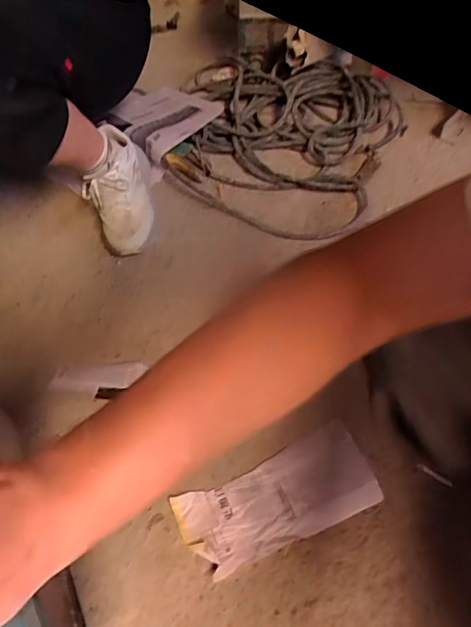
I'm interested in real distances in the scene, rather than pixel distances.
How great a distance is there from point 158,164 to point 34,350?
471 millimetres

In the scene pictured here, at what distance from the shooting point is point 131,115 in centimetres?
108.5

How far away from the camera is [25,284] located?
915 millimetres

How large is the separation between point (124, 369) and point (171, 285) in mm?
190

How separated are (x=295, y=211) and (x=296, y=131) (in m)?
0.23

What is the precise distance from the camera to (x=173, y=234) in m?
0.98

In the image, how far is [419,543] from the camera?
0.64m

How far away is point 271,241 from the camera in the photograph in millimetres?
964

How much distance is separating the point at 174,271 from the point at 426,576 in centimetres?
63.4

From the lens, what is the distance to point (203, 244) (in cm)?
97.7

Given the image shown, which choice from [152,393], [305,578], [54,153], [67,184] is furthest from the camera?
[67,184]

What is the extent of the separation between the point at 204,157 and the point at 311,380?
2.804 feet

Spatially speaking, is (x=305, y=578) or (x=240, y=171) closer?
(x=305, y=578)

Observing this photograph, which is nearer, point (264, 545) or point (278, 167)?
point (264, 545)

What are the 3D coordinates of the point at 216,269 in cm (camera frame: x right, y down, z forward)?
(-3.7, -8.5, 94.6)

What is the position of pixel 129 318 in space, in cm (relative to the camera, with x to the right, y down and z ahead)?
(-18.6, 0.8, 86.4)

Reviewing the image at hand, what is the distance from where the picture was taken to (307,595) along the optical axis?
62.0 cm

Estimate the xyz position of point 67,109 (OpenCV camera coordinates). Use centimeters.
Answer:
(-24.8, -30.3, 72.9)

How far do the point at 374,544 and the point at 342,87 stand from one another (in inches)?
38.65

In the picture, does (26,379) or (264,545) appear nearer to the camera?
(264,545)

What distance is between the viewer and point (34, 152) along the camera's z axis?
0.77 m

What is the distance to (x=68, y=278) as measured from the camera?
0.92 meters

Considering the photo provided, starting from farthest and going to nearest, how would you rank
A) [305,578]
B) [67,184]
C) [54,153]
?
[67,184]
[54,153]
[305,578]
